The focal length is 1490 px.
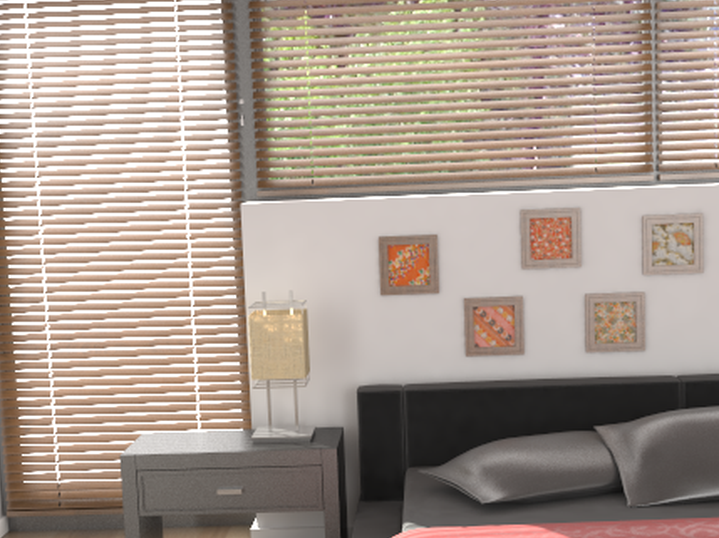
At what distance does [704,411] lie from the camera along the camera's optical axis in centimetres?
446

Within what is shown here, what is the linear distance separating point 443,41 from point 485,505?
1.83m

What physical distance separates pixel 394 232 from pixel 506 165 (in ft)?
1.74

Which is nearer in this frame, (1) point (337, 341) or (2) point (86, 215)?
(1) point (337, 341)

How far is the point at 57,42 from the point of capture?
5385 millimetres

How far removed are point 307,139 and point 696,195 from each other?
138cm

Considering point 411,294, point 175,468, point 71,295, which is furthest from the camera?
point 71,295

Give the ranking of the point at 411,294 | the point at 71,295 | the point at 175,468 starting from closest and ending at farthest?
the point at 175,468, the point at 411,294, the point at 71,295

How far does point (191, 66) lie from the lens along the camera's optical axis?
5.37 m

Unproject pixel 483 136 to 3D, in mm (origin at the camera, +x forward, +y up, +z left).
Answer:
(5329, 467, -439)

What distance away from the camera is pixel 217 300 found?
542cm

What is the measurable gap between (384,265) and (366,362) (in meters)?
0.34

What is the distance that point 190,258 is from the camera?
5.40m

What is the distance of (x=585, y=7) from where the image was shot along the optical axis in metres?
5.30

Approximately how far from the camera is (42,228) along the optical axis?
5.44 m

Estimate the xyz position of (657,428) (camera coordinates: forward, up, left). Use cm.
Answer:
(441, -47, -89)

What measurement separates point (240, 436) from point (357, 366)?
479mm

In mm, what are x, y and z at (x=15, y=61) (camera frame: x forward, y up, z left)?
(5450, 751, 1247)

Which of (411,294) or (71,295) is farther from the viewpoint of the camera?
(71,295)

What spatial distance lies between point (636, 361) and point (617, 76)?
3.34ft

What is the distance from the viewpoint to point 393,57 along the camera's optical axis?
17.5 ft

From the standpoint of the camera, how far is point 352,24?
5.39 metres
